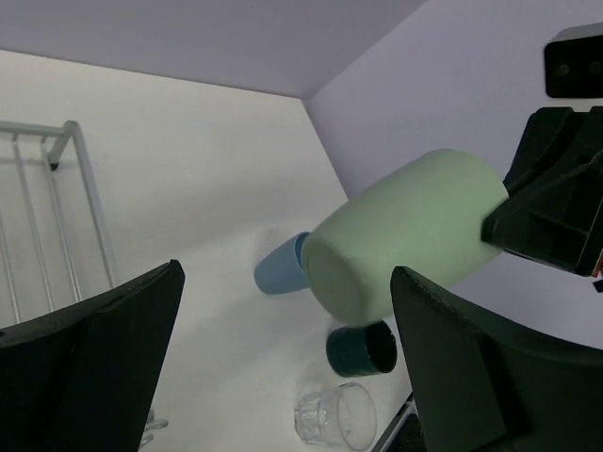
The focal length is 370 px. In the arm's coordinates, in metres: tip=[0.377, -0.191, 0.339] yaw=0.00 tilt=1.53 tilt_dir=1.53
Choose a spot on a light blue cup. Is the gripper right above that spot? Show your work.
Light blue cup: pixel (279, 273)
Spot straight below the gripper: (58, 392)
Gap right in the image ≈ 0.207 m
Gap up in the image ≈ 0.183 m
Image right, in the arm's axes = (cos(yaw), sin(yaw)) = (cos(0.00), sin(0.00)) = (1.000, 0.000)
Image up, in the arm's axes = (-sin(yaw), cos(yaw)) = (0.000, 1.000)
Move = gap right × image right + gap up × image up = 0.207 × (1.000, 0.000) + 0.183 × (0.000, 1.000) = (0.207, 0.183) m
New position = tip + move = (0.377, -0.191) + (0.207, 0.183) = (0.584, -0.008) m
Length of the move = √(0.207² + 0.183²) = 0.276 m
Lined up (within 0.02 m)? 0.276 ≥ 0.02, so no
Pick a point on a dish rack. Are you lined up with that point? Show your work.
Dish rack: pixel (39, 169)
Spot straight below the gripper: (58, 392)
Gap right in the image ≈ -0.102 m
Gap up in the image ≈ 0.216 m
Image right, in the arm's axes = (cos(yaw), sin(yaw)) = (cos(0.00), sin(0.00)) = (1.000, 0.000)
Image up, in the arm's axes = (-sin(yaw), cos(yaw)) = (0.000, 1.000)
Move = gap right × image right + gap up × image up = -0.102 × (1.000, 0.000) + 0.216 × (0.000, 1.000) = (-0.102, 0.216) m
New position = tip + move = (0.377, -0.191) + (-0.102, 0.216) = (0.275, 0.025) m
Length of the move = √((-0.102)² + 0.216²) = 0.239 m
Lined up (within 0.02 m)? 0.239 ≥ 0.02, so no
